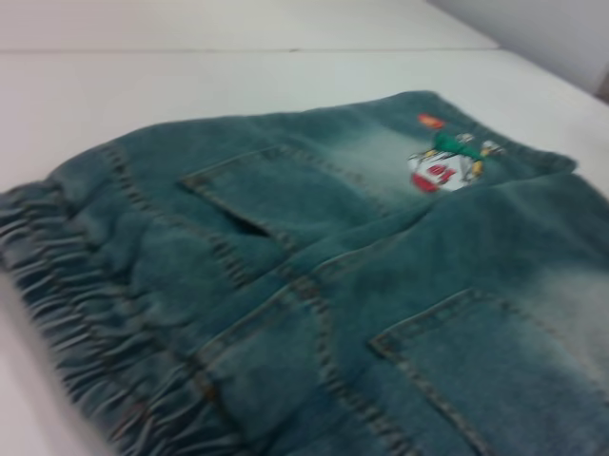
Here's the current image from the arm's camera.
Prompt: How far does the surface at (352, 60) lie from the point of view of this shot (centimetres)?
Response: 67.9

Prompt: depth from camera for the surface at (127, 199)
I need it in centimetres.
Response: 32.2

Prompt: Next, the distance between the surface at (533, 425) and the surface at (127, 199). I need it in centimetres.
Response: 24.0

